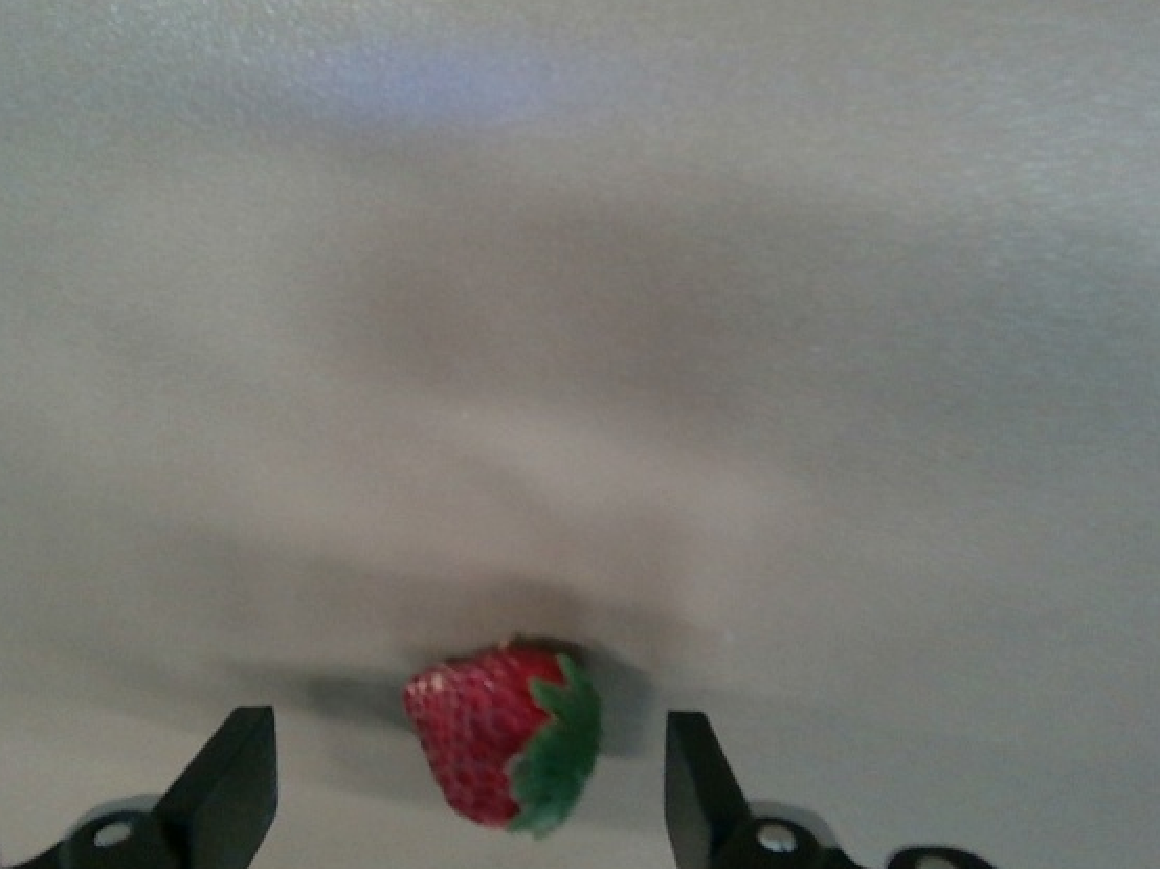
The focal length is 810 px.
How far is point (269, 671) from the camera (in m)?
0.161
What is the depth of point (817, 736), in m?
0.158
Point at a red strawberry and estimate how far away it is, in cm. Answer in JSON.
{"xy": [505, 717], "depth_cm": 13.7}
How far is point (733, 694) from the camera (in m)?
0.156
